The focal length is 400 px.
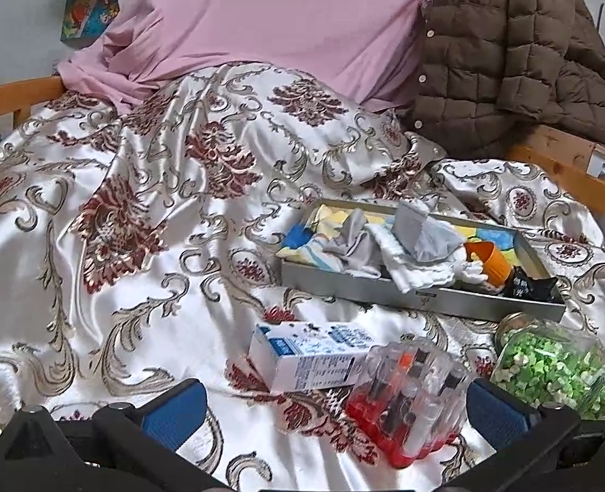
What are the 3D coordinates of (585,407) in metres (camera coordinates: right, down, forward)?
(0.247, 0.138, 0.269)

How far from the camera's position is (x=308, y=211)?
25.54 inches

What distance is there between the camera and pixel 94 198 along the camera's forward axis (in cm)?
39.3

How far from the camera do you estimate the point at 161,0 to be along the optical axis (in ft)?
3.116

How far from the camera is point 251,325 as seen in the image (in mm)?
381

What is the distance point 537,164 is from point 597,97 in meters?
0.328

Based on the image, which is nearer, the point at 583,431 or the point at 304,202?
the point at 583,431

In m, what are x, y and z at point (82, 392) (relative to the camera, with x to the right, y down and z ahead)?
(-0.166, 0.103, 0.253)

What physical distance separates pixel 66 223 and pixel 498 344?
0.479 meters

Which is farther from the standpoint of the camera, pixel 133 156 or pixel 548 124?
pixel 548 124

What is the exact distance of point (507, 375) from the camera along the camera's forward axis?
325mm

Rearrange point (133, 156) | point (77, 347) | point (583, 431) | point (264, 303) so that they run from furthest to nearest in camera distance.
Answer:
point (133, 156) → point (264, 303) → point (77, 347) → point (583, 431)

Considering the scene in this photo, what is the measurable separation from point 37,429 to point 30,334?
9.47 inches

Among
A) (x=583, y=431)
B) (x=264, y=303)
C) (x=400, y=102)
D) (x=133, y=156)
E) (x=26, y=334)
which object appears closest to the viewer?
(x=583, y=431)

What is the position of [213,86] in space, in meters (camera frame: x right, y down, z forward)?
(-0.200, -0.352, 0.827)

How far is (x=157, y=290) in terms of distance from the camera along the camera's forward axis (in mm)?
380

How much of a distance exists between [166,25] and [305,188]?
0.679m

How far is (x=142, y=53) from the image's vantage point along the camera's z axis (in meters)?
0.905

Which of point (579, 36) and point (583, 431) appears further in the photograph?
point (579, 36)

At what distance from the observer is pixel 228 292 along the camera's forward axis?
1.319 feet

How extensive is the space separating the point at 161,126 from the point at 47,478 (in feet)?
2.352

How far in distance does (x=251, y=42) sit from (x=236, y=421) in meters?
1.095

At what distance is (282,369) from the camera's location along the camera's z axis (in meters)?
0.308
